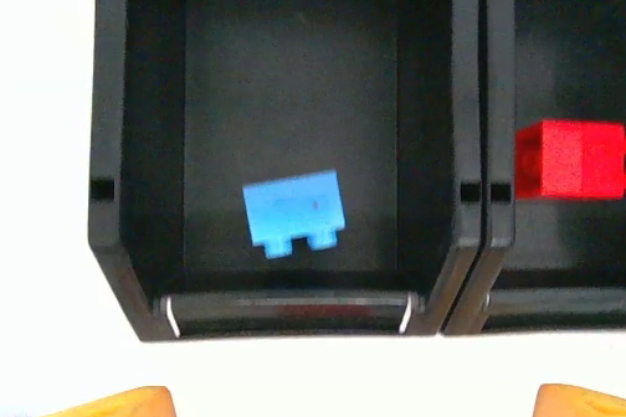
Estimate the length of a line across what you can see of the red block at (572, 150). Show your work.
Actual span ≈ 3.3 cm
Opposite edges: (572, 121), (572, 197)
Span in pixels = 197 − 121 = 76 px
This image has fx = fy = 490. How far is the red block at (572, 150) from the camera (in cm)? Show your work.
Depth = focal length × actual span / span in pixels = 490 × 3.3 / 76 = 21.3 cm
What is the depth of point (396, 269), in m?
0.231
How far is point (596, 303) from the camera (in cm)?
20.1
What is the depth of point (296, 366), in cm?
22.8
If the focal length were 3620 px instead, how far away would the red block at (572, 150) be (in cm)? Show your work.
Depth = focal length × actual span / span in pixels = 3620 × 3.3 / 76 = 157.2 cm
